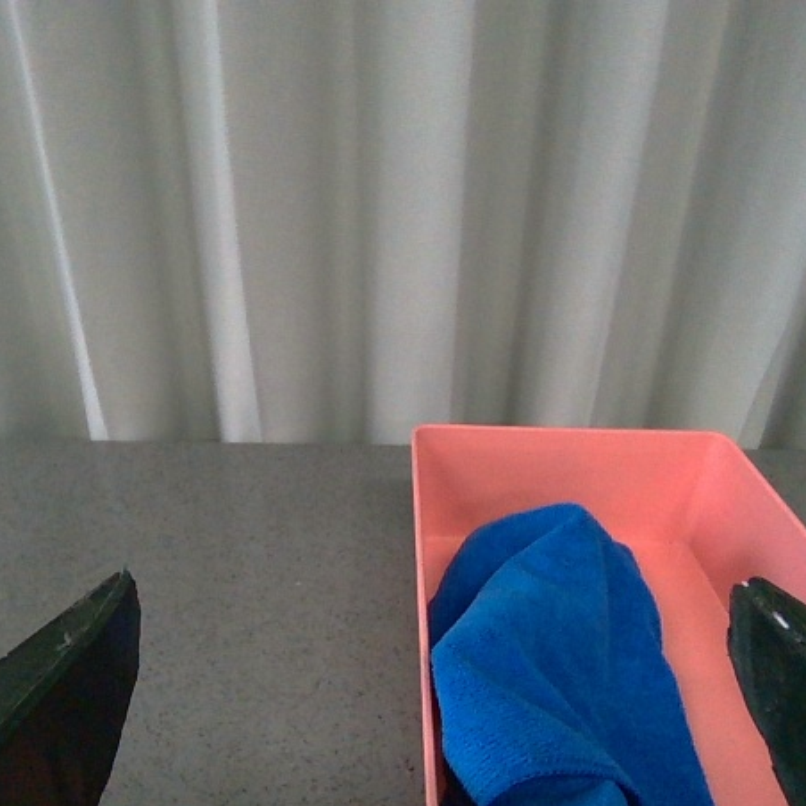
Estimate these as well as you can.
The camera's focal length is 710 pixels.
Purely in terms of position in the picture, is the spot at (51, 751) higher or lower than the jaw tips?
lower
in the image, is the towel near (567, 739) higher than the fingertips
no
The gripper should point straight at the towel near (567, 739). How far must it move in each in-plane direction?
right by 8.1 centimetres, down by 20.1 centimetres
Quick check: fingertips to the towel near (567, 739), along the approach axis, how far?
approx. 12.7 centimetres
